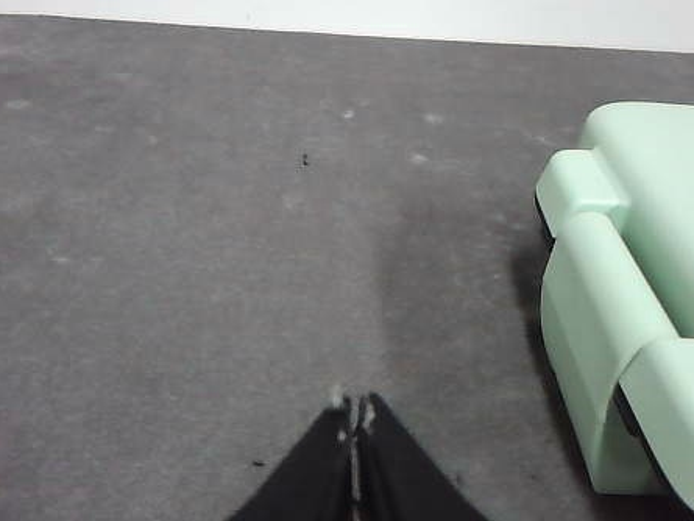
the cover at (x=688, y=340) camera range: 203 mm
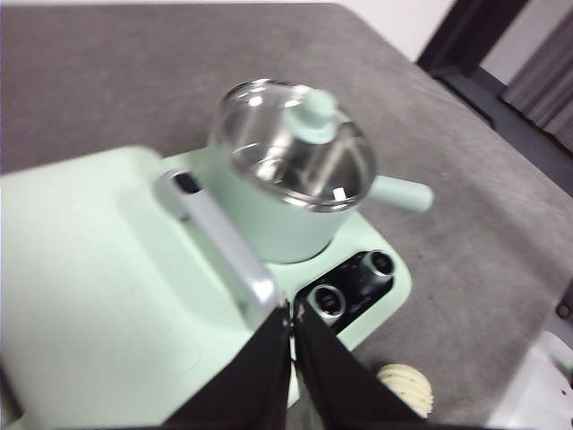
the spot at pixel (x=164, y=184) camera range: 318 mm
